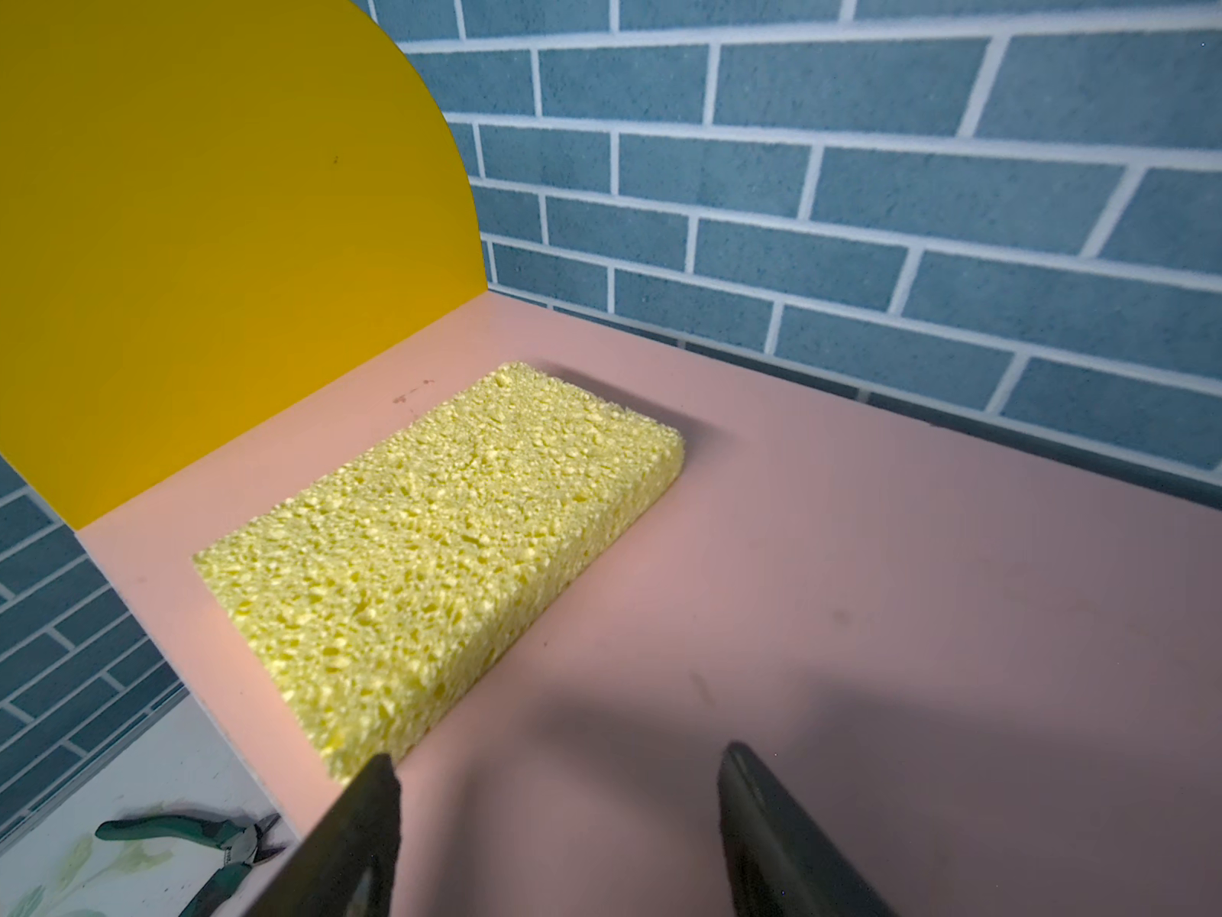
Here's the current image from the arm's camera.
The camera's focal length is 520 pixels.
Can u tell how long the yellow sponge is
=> 12.1 cm.
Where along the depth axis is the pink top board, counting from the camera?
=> 12.4 cm.
